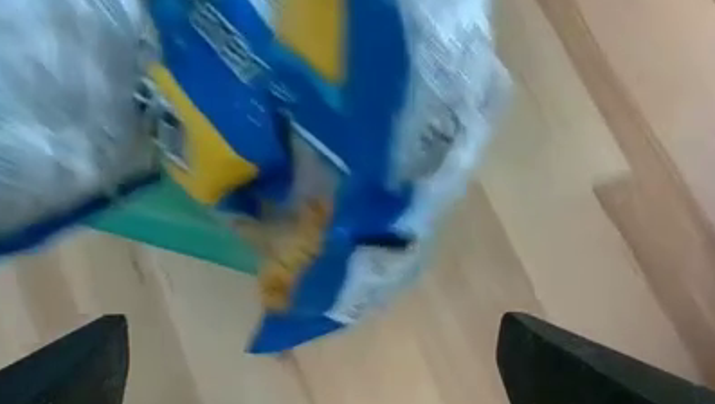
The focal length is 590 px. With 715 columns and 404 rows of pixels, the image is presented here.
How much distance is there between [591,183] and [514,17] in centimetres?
6.4

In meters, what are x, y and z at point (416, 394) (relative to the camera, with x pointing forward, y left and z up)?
(0.209, -0.021, -0.068)

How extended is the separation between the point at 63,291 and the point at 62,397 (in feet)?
0.66

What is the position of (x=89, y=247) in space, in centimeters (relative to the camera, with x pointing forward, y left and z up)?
(24.9, 12.1, -2.0)

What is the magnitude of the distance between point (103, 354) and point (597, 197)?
0.17 metres

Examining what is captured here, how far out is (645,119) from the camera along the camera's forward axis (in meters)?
0.21

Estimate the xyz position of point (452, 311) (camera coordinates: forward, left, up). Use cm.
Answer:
(21.0, -3.3, -3.9)

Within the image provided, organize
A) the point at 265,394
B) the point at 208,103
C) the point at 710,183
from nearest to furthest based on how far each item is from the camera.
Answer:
the point at 208,103, the point at 710,183, the point at 265,394

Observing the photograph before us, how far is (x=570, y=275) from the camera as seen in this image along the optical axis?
0.669 feet

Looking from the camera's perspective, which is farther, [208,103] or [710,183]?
[710,183]

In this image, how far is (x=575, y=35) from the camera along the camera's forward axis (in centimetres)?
21.5

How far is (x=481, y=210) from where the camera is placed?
21.3 cm

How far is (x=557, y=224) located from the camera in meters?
0.21

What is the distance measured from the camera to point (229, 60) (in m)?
0.13

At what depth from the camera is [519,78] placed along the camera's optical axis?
8.55 inches

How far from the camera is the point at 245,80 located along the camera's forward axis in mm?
129

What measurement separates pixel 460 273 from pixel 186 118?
116 millimetres

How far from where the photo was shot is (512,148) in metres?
0.21

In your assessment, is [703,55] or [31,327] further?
[31,327]

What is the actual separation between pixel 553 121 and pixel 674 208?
46 mm

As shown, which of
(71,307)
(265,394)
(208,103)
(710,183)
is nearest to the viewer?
(208,103)

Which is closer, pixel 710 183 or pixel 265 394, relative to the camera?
pixel 710 183

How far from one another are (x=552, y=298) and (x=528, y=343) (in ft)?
0.33
